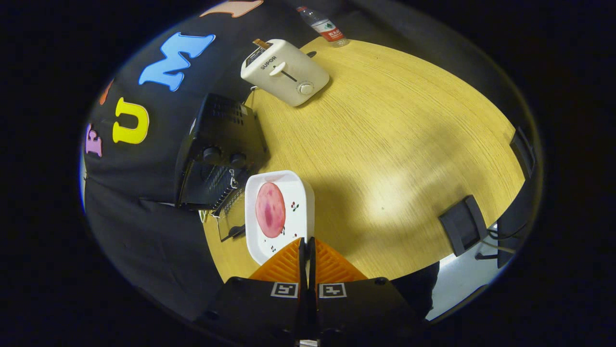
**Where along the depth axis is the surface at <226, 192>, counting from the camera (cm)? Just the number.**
39.7

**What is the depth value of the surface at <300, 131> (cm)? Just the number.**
32.0

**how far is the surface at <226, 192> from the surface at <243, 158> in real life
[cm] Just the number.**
15.9

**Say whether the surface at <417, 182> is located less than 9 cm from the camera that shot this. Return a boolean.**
false

